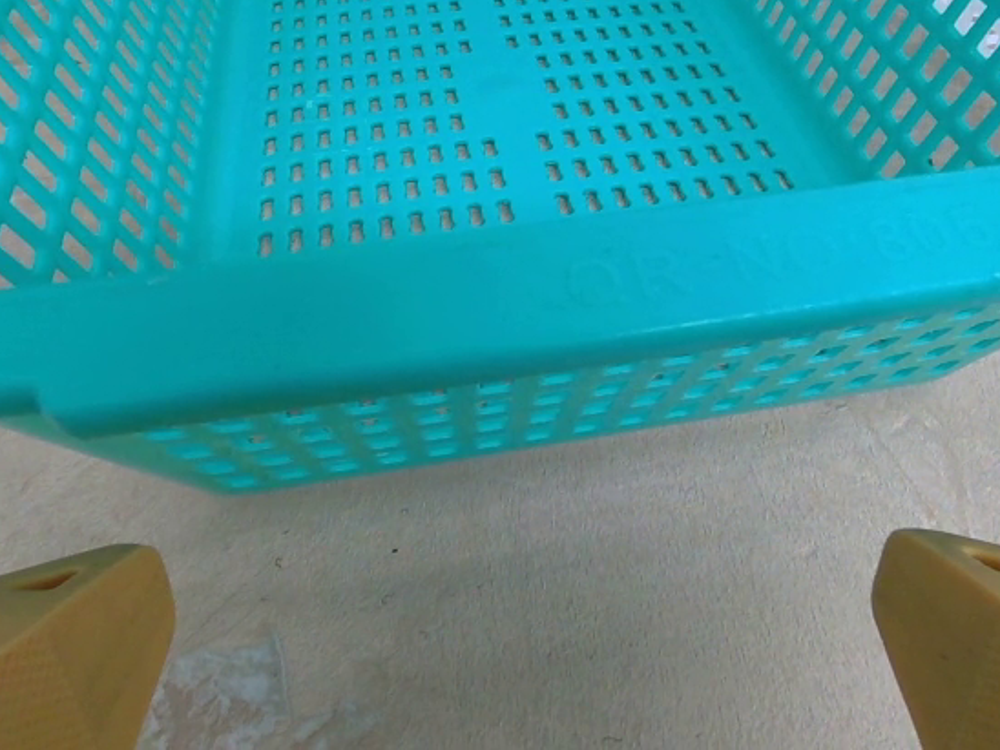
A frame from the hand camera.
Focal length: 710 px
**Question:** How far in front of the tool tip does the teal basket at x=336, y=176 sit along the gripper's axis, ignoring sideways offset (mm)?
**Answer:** 152

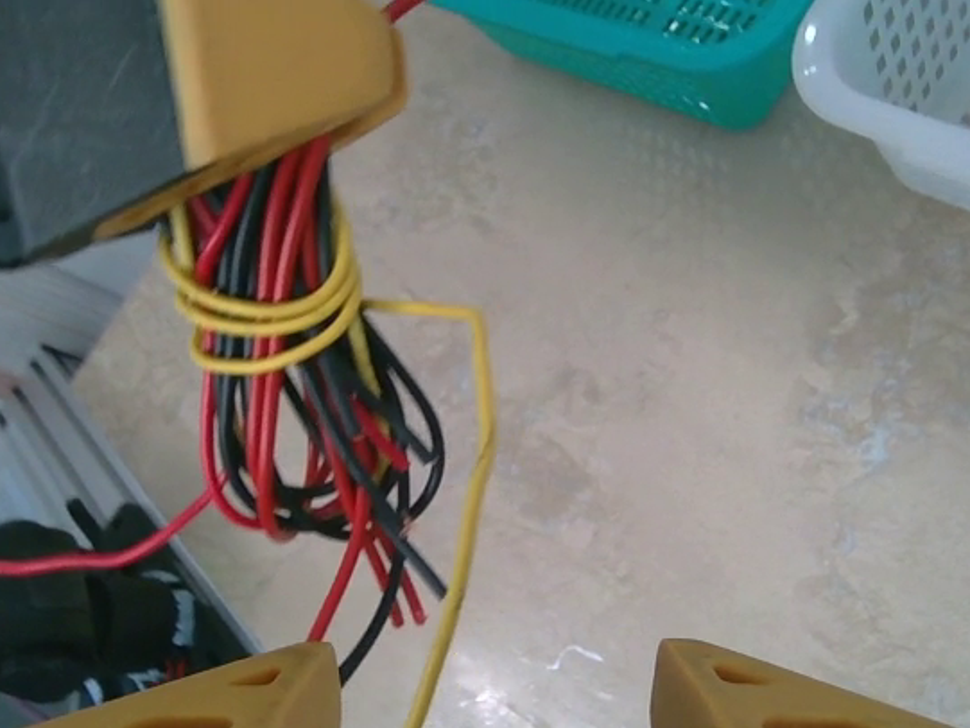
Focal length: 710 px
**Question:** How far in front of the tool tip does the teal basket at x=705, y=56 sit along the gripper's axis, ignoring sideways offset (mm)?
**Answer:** 258

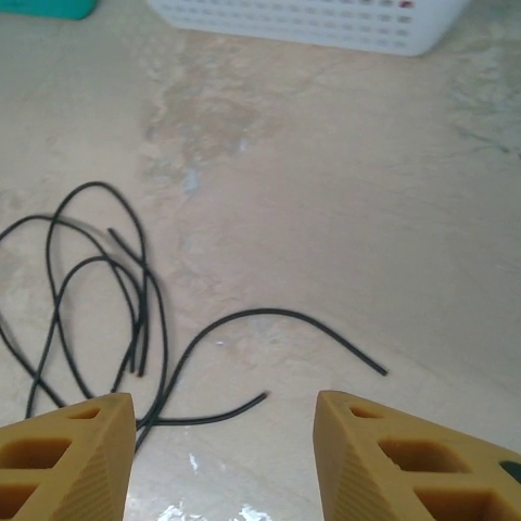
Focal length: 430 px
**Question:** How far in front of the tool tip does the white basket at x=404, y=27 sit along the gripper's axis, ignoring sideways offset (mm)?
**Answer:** 204

